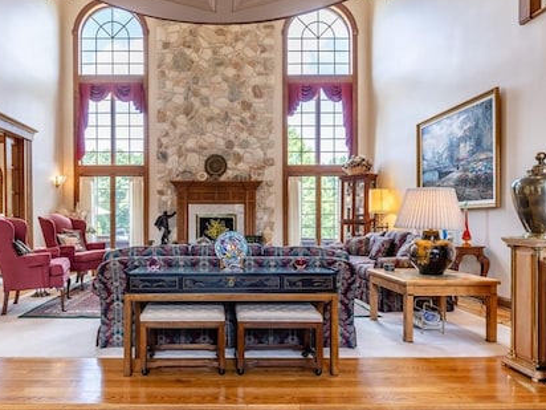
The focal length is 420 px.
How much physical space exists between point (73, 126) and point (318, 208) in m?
5.68

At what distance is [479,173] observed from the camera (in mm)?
5718

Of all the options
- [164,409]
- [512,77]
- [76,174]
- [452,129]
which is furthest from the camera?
[76,174]

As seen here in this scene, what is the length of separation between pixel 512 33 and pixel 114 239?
7.61 metres

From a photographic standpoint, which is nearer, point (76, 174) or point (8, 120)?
point (8, 120)

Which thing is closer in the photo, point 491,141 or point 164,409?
point 164,409

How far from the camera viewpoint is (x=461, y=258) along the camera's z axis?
18.2 ft

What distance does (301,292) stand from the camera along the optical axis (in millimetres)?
2827

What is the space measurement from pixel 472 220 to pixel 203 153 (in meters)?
5.26

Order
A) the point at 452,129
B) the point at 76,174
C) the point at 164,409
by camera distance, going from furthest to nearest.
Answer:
the point at 76,174 > the point at 452,129 > the point at 164,409

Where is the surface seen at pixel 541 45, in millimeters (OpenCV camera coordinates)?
(2755, -1649, 4890)

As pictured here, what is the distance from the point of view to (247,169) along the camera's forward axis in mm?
9045

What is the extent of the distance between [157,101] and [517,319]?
25.5 feet

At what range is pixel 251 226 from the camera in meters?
8.84

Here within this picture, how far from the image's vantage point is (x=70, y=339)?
11.2 feet

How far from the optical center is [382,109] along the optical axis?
29.4ft

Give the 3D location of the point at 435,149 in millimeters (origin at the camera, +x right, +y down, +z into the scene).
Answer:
(2403, -828, 6776)

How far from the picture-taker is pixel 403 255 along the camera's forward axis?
5250 millimetres

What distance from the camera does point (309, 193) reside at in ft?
31.1

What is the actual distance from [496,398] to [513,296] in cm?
82

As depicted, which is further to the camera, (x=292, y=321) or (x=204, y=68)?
(x=204, y=68)

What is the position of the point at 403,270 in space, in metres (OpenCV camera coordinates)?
(1.34, 0.69, 4.58)

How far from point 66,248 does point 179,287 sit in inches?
156
